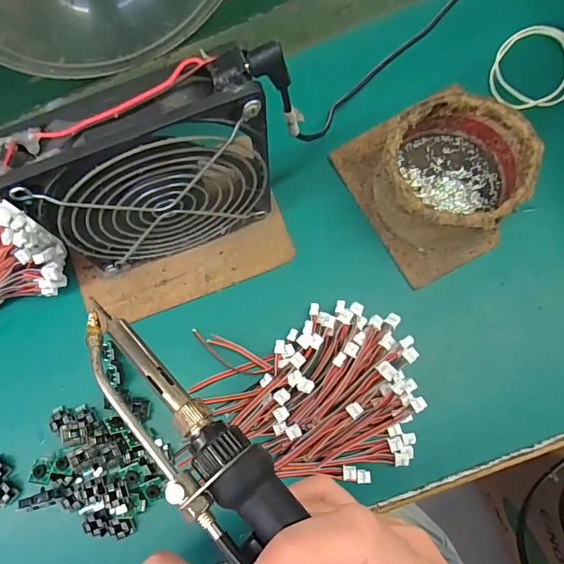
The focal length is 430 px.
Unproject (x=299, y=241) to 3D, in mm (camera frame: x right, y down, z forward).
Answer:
(11, -27, 319)

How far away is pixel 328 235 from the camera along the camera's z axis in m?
0.314

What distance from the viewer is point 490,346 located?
28.0cm

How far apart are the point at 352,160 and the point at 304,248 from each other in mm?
66

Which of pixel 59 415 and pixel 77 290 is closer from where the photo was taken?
pixel 59 415

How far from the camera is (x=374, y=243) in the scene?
303 mm

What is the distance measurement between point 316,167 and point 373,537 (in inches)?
9.90

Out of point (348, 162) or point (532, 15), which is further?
point (532, 15)

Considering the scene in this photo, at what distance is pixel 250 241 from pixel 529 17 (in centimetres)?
24.8

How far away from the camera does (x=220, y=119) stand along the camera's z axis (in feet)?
0.650

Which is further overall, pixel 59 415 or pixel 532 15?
pixel 532 15

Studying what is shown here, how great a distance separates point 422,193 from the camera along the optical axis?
0.996 feet

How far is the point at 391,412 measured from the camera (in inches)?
10.24

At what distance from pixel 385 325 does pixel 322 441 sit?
3.22 inches

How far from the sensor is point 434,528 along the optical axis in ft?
1.455

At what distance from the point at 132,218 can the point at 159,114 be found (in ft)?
0.216

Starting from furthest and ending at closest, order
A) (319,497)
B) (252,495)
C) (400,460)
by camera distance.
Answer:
(400,460)
(319,497)
(252,495)

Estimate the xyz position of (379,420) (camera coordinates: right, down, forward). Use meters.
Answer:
(0.059, 0.085, 0.261)

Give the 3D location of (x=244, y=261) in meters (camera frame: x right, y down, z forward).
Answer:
(-0.026, -0.012, 0.295)

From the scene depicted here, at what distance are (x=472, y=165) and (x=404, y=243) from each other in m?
0.069

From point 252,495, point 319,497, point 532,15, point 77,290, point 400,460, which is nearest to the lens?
point 252,495

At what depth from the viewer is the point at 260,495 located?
5.09 inches

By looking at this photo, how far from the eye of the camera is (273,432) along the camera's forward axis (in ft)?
0.848
